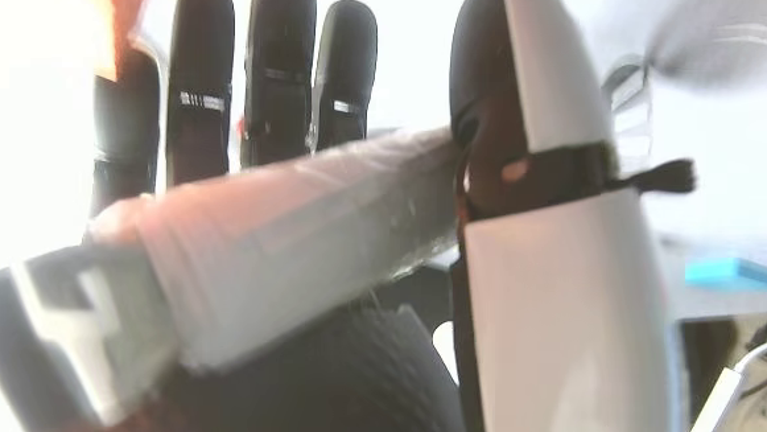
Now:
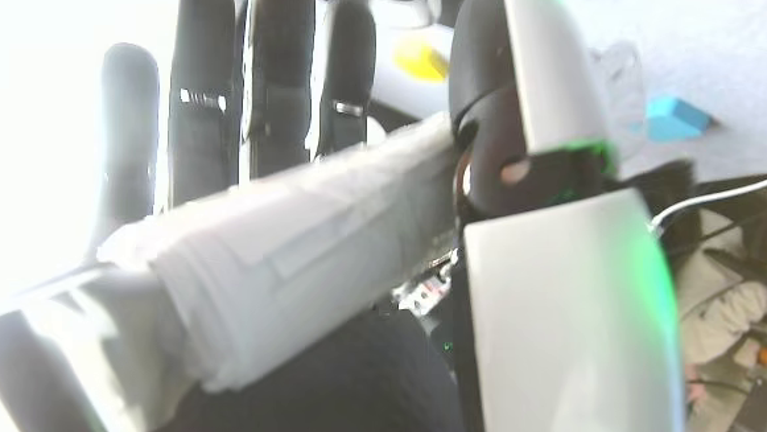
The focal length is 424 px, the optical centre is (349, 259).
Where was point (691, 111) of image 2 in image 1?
[756, 270]
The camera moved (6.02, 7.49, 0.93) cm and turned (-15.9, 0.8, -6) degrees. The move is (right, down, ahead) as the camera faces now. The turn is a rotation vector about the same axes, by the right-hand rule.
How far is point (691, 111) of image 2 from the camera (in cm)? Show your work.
Match in image 1: (756, 270)
Lens distortion: too large to triangulate
Estimated depth ≈ 32.9 cm
